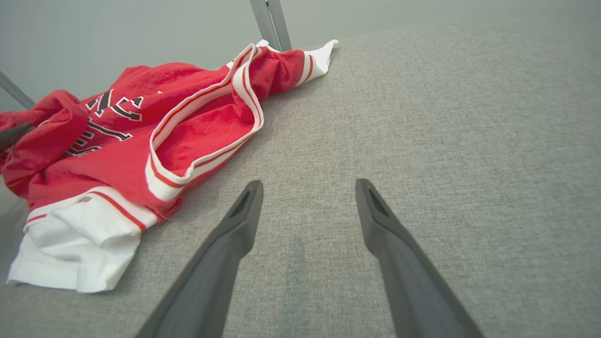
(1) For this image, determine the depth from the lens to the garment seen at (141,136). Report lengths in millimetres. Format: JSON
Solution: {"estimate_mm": 232}
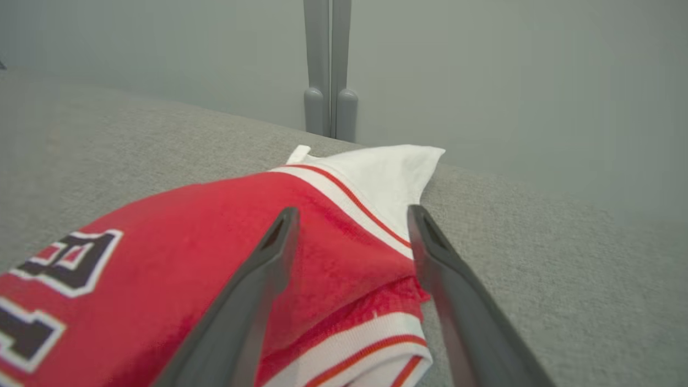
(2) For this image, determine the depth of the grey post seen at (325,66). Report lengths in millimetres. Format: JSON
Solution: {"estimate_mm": 467}
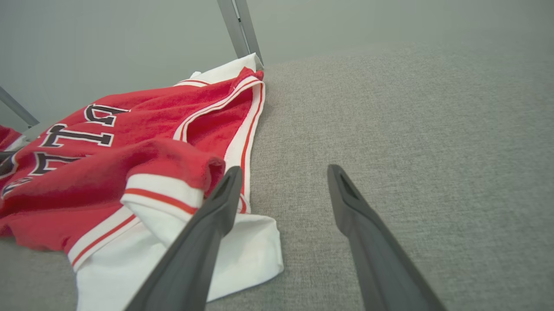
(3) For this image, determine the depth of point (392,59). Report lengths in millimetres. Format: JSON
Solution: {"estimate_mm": 262}
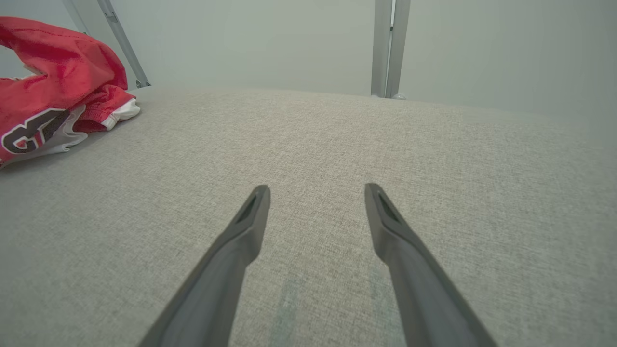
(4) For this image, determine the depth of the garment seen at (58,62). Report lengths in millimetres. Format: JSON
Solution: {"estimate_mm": 286}
